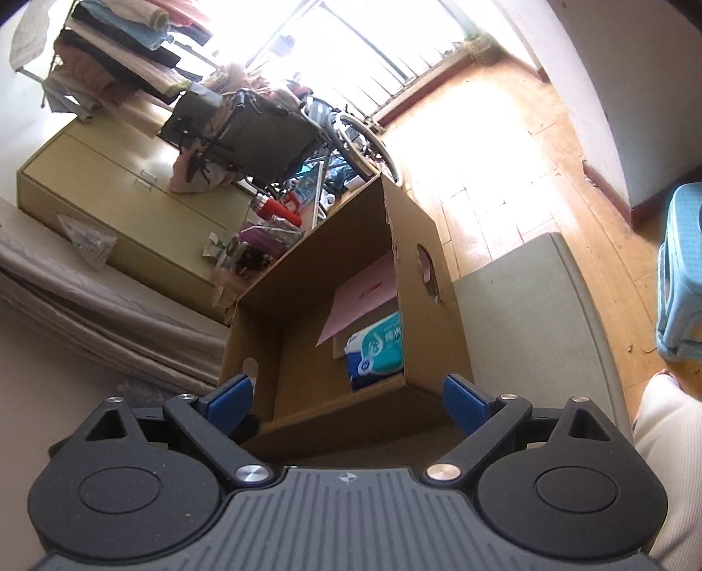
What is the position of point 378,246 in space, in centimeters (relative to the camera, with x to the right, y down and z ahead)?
(3.9, -7.3, 45.5)

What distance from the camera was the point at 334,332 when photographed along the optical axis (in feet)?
1.385

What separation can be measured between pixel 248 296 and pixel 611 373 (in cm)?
53.8

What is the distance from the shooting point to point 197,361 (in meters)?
1.196

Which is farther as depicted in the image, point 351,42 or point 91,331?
point 351,42

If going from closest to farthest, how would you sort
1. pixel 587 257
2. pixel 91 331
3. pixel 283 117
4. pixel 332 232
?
pixel 332 232 → pixel 587 257 → pixel 91 331 → pixel 283 117

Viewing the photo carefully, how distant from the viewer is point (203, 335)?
47.19 inches

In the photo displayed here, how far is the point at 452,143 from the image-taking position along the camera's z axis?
1433 mm

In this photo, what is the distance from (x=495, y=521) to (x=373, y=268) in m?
0.436

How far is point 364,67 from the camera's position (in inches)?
63.95

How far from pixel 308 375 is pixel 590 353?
39.5cm

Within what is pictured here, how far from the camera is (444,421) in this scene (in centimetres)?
28.3

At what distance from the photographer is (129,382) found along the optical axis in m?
1.039

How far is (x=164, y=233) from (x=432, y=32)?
73.57 inches

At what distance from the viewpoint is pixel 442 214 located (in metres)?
1.274

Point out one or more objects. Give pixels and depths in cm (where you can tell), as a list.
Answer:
- pale grey table (527, 316): 27.3 cm
- light blue stool (680, 272)

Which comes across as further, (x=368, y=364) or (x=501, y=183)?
(x=501, y=183)

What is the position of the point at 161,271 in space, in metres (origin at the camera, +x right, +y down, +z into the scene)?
(-0.835, -0.116, 1.254)
